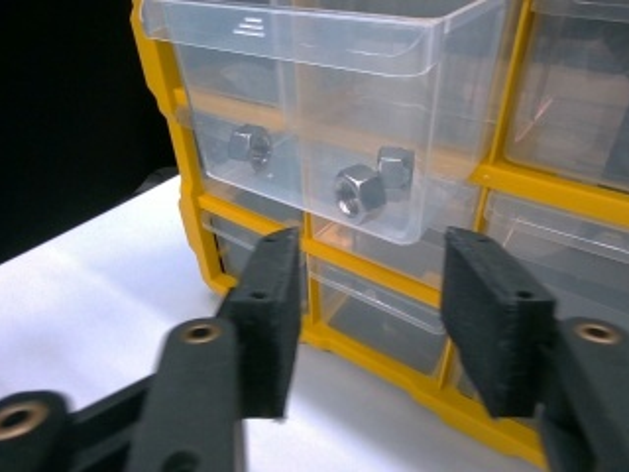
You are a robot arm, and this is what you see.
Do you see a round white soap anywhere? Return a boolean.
false

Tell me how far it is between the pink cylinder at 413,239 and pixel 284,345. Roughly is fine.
I don't see any pink cylinder in this image.

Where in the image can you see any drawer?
335,109

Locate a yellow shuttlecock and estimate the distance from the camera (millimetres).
I can't answer that: there isn't a yellow shuttlecock in the photo.

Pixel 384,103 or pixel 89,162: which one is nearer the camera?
pixel 384,103

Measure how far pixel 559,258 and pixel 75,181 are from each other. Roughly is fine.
1554 millimetres

